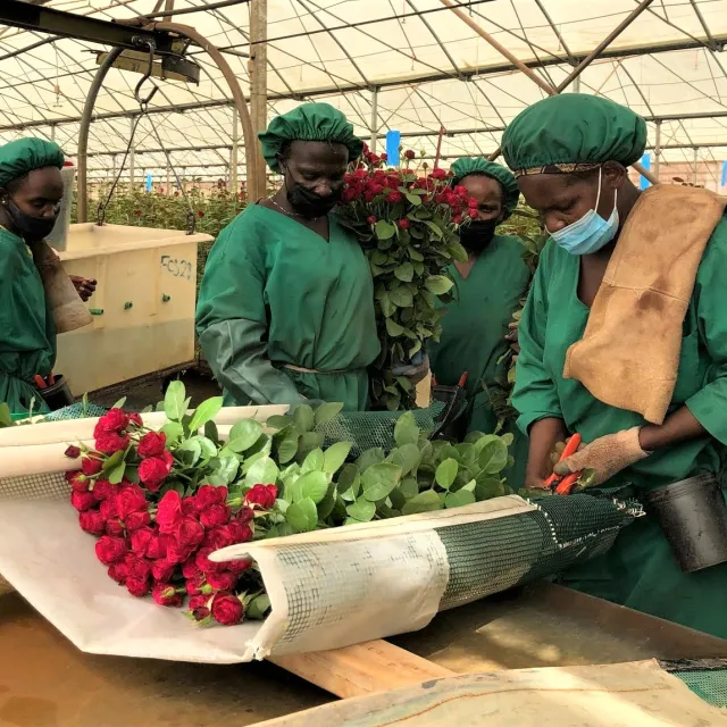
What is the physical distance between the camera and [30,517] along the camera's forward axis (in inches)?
54.6

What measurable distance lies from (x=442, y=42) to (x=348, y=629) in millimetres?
11448

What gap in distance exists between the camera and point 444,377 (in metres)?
3.34

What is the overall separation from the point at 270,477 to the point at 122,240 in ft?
16.3

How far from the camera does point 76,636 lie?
117 centimetres

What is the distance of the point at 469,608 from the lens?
1.43m

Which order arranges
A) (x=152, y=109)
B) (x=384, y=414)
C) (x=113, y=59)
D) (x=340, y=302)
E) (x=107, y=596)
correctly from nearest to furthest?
(x=107, y=596)
(x=384, y=414)
(x=340, y=302)
(x=113, y=59)
(x=152, y=109)

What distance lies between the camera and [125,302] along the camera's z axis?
17.1 ft

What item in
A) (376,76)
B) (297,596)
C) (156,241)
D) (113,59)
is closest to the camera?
(297,596)

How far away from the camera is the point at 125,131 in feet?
69.5

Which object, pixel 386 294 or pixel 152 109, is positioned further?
pixel 152 109

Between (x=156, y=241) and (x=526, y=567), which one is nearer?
(x=526, y=567)

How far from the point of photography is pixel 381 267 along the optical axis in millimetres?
2645

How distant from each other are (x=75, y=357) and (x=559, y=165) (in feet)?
12.7

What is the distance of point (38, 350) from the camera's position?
3.12 meters

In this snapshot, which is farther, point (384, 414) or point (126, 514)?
point (384, 414)

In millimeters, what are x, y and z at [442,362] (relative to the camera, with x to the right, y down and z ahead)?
(324, -2, 3322)

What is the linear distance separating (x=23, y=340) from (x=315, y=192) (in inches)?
53.3

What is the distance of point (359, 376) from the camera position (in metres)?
2.58

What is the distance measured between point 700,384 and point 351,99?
1447 centimetres

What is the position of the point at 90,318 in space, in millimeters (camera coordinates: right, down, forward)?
(-1163, -191, 3445)

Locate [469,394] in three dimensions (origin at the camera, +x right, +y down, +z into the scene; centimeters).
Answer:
(43, 13, 326)

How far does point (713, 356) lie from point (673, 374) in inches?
4.4
